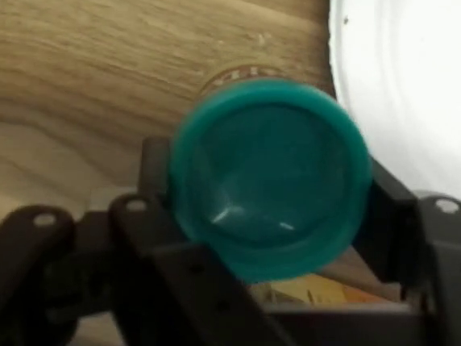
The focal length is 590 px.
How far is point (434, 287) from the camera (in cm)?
9.2
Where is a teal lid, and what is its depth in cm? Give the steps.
Pixel: (268, 148)
Edge pixels: (198, 105), (343, 250)
Apparent span = sqrt((343 - 198)^2 + (250 - 105)^2) = 205 px
Actual span: about 5.0 cm
Distance = focal length * actual span / apparent span = 590 * 5.0 / 205 = 14.4 cm
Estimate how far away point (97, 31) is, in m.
0.225
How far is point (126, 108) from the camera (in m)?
0.233
